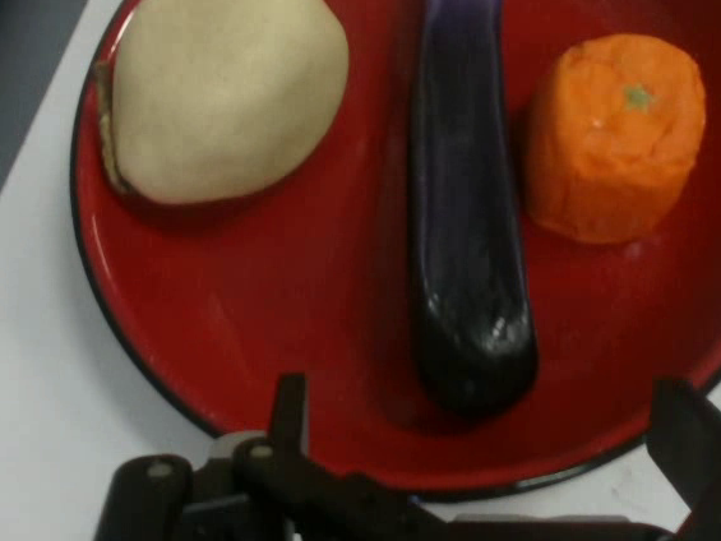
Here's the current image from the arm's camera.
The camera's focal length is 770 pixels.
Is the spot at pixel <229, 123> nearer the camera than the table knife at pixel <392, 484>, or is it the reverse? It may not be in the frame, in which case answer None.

None

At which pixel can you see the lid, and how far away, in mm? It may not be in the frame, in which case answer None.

None

Point to a red plate, then give the depth in mm. It may not be in the frame, in which case answer None.

<281, 283>, 280 mm

What's the range from the camera to the spot at pixel <520, 95>?

Around 290 mm

From where this photo was taken, how far away is the potato at pixel <227, 81>? It may not be in the frame, in which case answer None.

Around 236 mm

If I'm looking through this camera, how far away is the spot at pixel <591, 412>?

Around 238 mm

Give the pixel coordinates of an orange fruit. It may not be in the frame, in which case answer None.

<616, 137>

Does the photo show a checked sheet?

No

